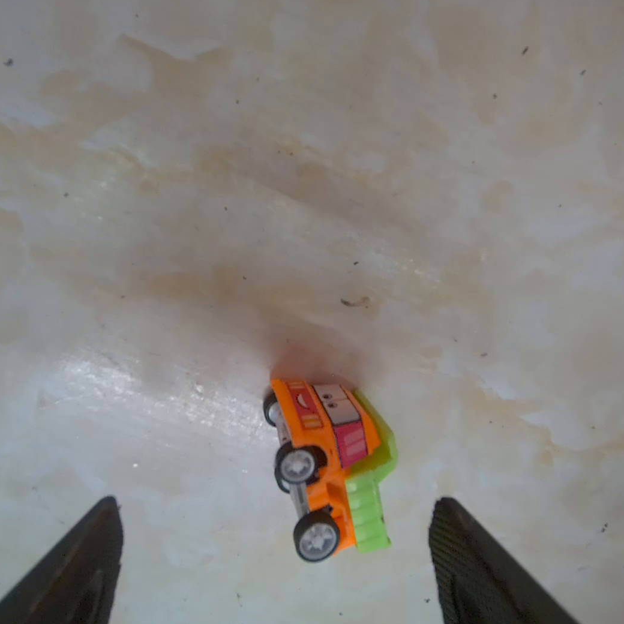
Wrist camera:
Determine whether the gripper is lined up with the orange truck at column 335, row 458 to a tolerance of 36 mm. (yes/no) Yes
